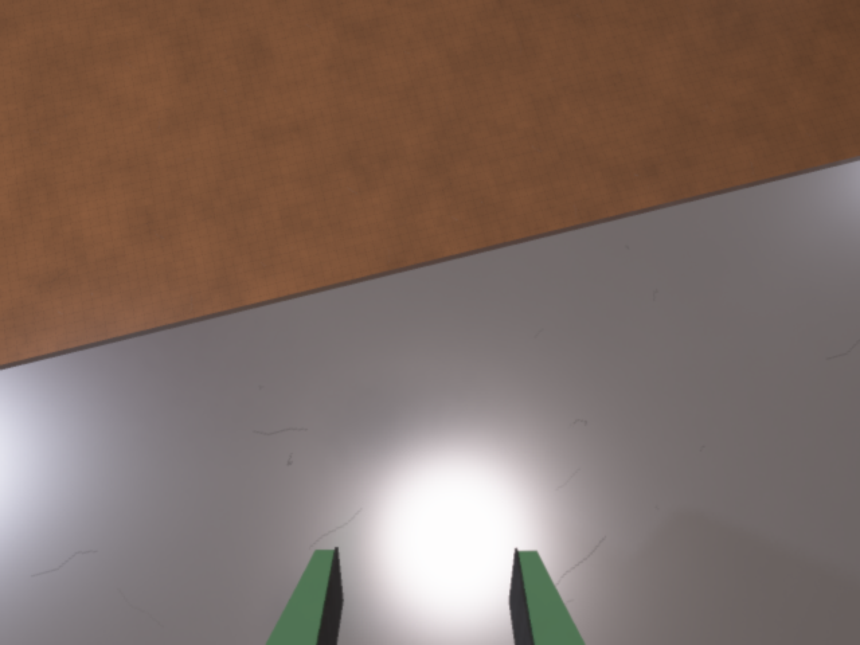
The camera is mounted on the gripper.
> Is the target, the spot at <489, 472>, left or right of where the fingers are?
Right, as far as I can tell.
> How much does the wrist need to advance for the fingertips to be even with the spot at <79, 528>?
2.4 cm or so.
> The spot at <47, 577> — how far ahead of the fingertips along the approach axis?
1.7 cm or so.
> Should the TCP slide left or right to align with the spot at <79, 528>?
Looks like left.
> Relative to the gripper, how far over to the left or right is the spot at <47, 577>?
Estimate: 8.9 cm left.
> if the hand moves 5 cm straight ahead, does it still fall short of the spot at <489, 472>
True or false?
False.
